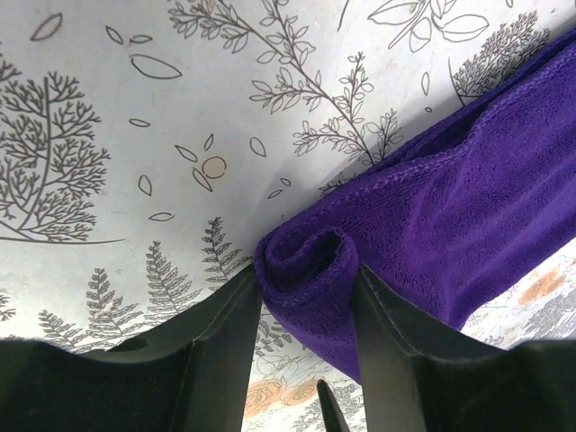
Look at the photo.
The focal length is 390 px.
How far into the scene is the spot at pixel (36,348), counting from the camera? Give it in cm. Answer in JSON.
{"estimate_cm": 3.5}

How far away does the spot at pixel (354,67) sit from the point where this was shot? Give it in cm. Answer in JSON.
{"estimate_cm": 11.3}

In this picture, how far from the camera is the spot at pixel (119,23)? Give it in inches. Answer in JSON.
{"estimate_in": 3.2}

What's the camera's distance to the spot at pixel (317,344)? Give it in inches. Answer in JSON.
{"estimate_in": 6.4}

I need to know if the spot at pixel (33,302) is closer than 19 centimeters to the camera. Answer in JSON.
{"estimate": true}

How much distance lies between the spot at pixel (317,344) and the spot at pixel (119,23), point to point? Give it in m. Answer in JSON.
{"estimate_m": 0.132}

